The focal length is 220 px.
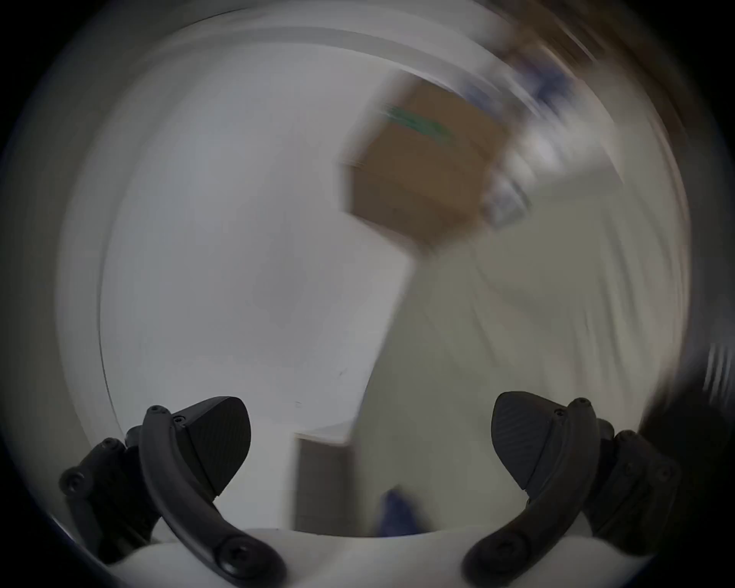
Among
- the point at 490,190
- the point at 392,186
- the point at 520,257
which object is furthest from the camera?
the point at 392,186

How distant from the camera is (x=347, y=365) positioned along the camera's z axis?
51.49 inches

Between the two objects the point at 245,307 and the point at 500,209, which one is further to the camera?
the point at 245,307

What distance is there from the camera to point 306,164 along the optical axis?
44.82 inches

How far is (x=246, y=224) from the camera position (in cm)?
115.0

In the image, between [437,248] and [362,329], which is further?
[362,329]

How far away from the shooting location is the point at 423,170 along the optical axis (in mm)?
597

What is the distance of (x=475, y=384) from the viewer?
1.356 feet

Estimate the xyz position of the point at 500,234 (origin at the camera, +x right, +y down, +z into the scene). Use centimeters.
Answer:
(34.0, -15.3, 47.7)

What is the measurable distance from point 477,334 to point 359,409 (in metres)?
1.17

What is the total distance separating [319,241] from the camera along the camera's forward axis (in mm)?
1204

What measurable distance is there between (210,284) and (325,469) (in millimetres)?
1348

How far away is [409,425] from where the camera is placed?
66.1 centimetres

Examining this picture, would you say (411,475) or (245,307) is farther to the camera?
(245,307)

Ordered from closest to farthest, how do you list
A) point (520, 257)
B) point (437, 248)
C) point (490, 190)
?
point (520, 257)
point (490, 190)
point (437, 248)

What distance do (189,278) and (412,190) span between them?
4.740 ft

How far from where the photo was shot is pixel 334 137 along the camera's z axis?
1.13m

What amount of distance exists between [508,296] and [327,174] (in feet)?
3.85

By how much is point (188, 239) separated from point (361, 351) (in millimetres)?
1384

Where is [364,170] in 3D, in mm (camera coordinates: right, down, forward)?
(-9, -394, 622)

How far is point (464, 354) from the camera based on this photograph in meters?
0.49

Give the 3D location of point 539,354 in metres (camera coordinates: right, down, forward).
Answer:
(0.283, 0.098, 0.277)

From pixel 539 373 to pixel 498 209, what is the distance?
1.467 feet
